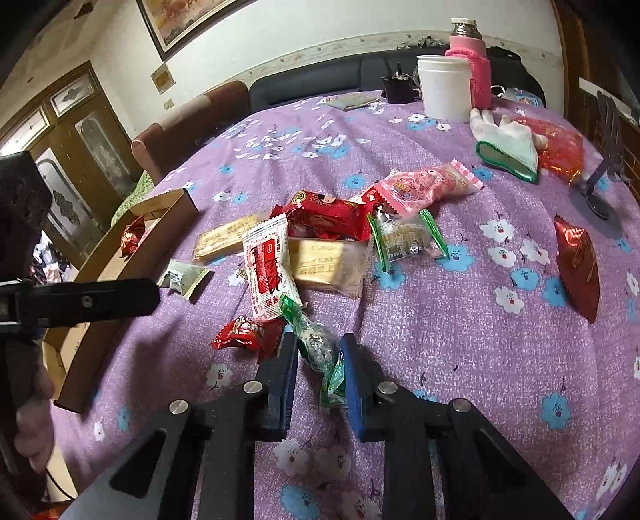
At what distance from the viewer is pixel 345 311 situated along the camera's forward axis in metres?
0.140

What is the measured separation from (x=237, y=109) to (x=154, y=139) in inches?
27.16

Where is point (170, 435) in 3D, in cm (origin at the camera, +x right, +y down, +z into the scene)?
(-4.1, 4.5, 4.9)

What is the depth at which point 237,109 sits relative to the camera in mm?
1398

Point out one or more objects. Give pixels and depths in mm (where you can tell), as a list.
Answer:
- small red candy [243, 332]: 133 mm
- green-and-clear twist-wrapped candy [317, 346]

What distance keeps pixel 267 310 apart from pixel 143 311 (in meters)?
0.073

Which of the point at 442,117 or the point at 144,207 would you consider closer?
the point at 442,117

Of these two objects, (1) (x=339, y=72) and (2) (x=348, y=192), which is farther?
(1) (x=339, y=72)

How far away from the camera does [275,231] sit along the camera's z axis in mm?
167

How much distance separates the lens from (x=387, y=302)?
0.137m

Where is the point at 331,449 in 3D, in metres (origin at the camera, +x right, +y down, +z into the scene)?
(0.007, 0.082, 0.095)

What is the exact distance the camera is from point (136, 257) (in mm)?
211

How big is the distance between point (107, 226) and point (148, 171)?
74.17 inches

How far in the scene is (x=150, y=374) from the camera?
0.497 ft

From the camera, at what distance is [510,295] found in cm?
11.2

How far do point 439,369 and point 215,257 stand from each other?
0.198m

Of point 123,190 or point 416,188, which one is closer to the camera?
point 416,188

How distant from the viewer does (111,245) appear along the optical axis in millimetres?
320
